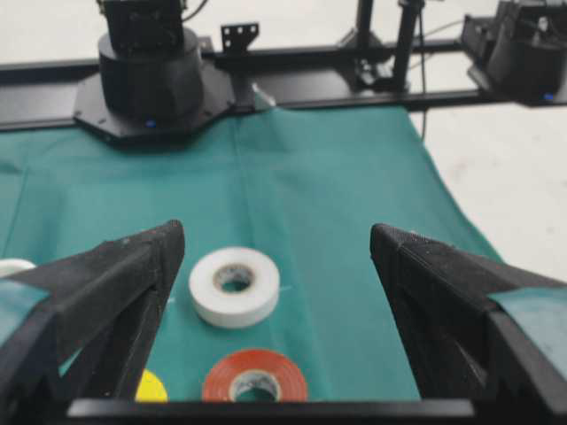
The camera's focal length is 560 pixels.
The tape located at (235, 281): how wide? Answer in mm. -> Approximately 75 mm
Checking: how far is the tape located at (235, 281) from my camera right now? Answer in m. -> Approximately 0.502 m
